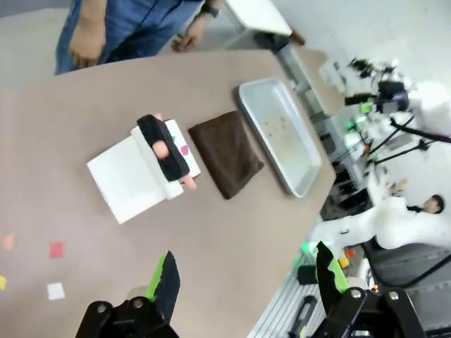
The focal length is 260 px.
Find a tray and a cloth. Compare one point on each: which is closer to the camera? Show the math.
Tray: at (270, 109), depth ≈ 78.5 cm
Cloth: at (220, 139), depth ≈ 55.6 cm
Depths: 55.6 < 78.5
Closer to the camera: cloth
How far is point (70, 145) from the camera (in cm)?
33.2
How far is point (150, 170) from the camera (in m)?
0.342
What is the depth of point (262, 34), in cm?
325.8
